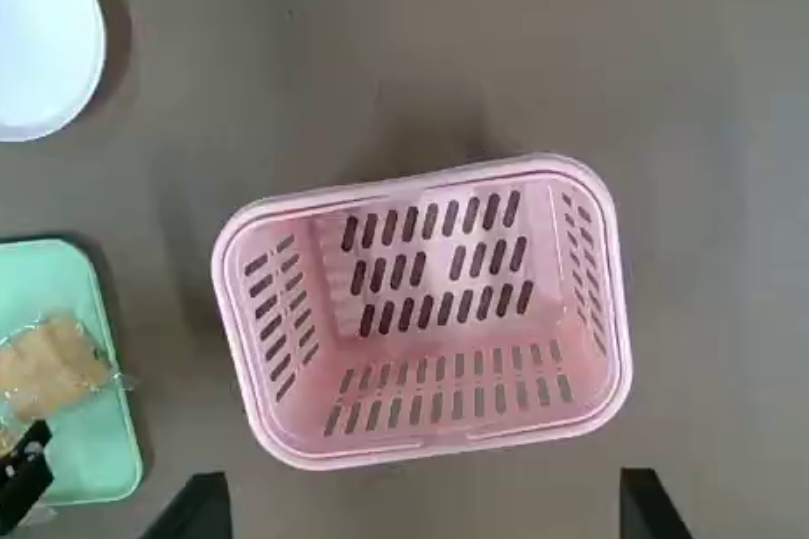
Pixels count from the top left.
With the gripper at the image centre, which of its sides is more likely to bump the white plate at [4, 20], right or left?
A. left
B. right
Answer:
A.
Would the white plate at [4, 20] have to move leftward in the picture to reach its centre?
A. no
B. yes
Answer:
A.
